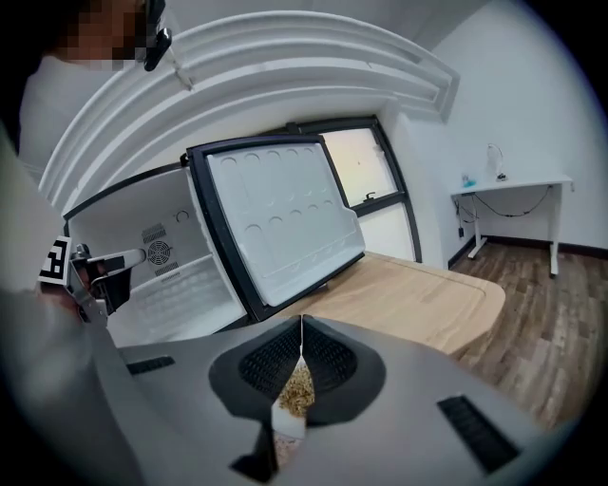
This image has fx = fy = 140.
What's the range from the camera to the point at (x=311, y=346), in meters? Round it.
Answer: I'd say 0.09 m.
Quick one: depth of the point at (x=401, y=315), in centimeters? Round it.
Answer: About 22 cm from the camera.
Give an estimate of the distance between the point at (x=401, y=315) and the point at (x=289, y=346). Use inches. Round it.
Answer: Looks like 9 in.
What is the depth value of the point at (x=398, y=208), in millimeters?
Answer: 1244 mm or so.
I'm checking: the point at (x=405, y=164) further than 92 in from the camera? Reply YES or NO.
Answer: NO
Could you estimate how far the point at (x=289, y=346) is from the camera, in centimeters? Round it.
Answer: It's roughly 9 cm from the lens.
